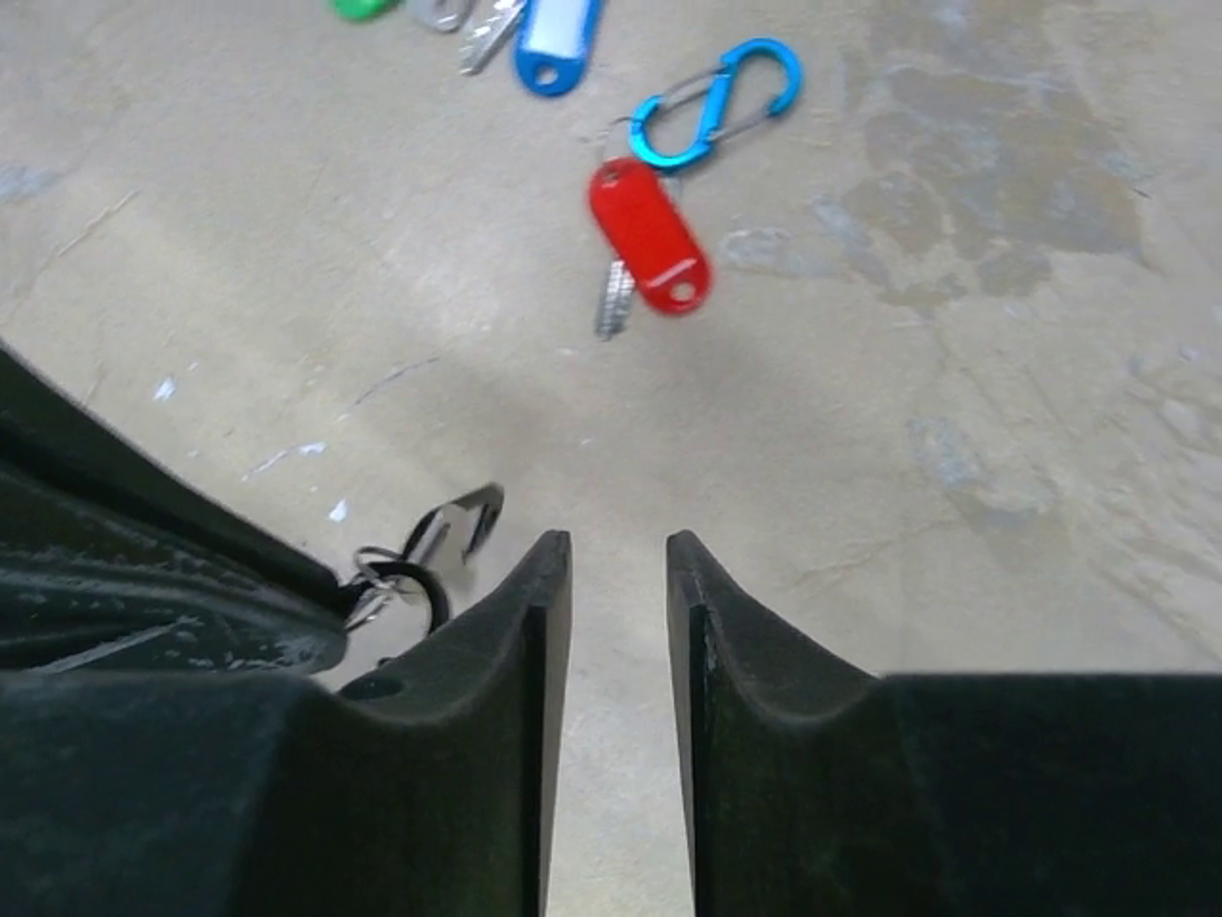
If the small silver key at (x=485, y=39) should be pushed toward the blue clip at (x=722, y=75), do the fingers go on its left or right side in the camera image?
a) right
b) left
b)

Would it be a mistake to describe the blue clip as being to the left of the small silver key at (x=485, y=39) in this photo?
a) no
b) yes
b)

